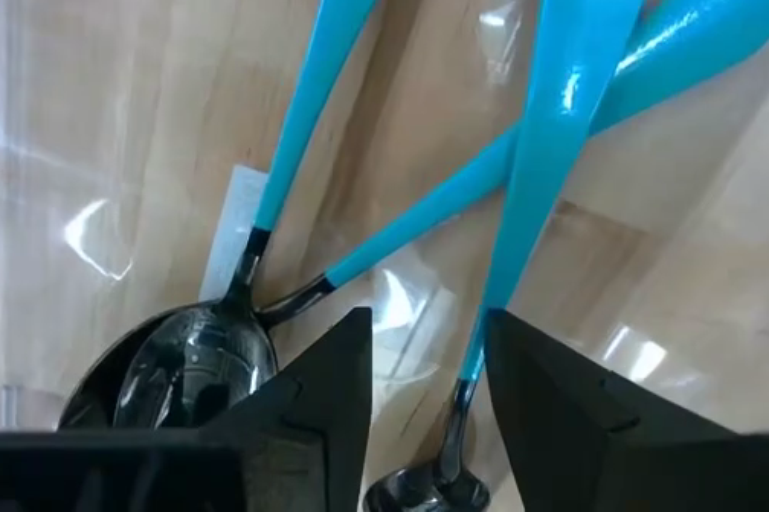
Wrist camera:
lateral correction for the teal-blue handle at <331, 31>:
Left
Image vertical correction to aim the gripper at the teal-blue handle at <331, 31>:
Up
